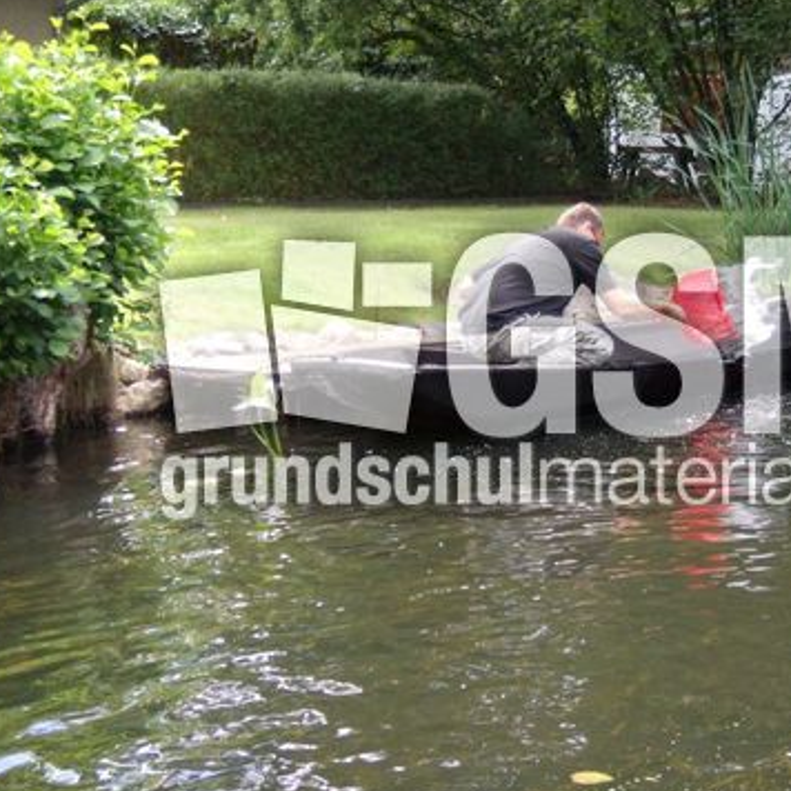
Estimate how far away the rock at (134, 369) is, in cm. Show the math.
Edges: (114, 368), (150, 368)
Actual size ~ 16.6 cm
Size in the image = 150 - 114 = 36 px
Focal length ~ 1970 px
Depth = focal length * actual size / size in the image = 1970 * 16.6 / 36 = 908.4 cm
